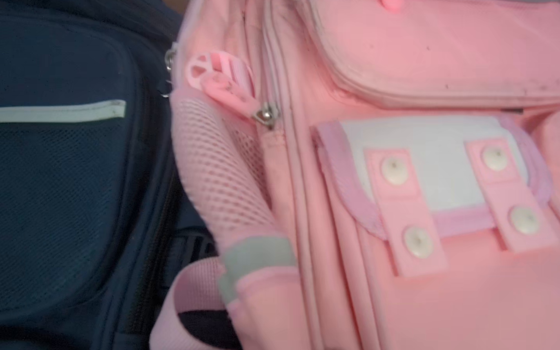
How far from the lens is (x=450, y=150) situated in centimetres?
10.9

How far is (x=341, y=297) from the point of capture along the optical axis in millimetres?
85

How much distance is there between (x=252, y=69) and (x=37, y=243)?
138 millimetres

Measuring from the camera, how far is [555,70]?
0.137 metres

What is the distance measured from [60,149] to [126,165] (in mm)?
39

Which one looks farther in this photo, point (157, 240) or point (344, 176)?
point (157, 240)

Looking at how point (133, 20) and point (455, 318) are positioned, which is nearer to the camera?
point (455, 318)

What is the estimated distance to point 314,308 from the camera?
0.264ft

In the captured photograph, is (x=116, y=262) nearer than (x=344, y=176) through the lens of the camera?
No

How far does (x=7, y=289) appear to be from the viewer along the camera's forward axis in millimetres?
139

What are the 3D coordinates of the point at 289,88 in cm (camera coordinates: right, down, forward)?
(0.5, -3.6, 12.5)

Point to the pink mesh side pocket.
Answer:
[218, 160]

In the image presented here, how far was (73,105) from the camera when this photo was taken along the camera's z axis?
0.598ft

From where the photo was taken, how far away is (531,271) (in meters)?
0.090

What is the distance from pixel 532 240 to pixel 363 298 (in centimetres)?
7.5

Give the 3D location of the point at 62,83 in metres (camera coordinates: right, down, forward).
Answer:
(-0.134, -0.052, 0.190)

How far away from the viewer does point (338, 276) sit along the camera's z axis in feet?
0.289

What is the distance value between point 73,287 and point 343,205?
0.138 metres
